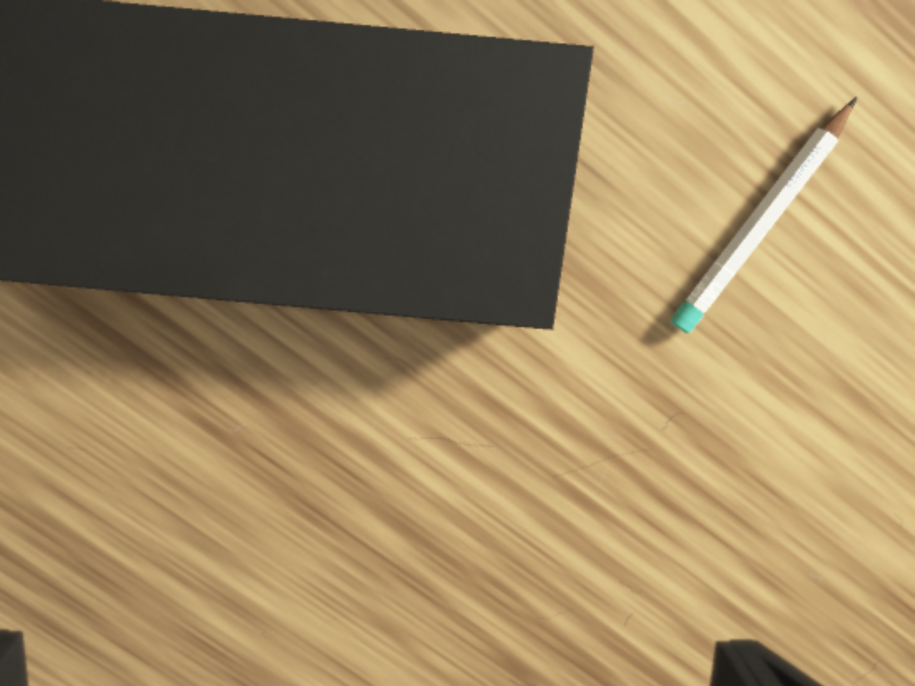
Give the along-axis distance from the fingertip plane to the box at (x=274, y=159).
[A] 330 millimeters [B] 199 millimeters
[B] 199 millimeters
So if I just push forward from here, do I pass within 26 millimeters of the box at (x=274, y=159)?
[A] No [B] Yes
[A] No
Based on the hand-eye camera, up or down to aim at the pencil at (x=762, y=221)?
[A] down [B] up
[B] up
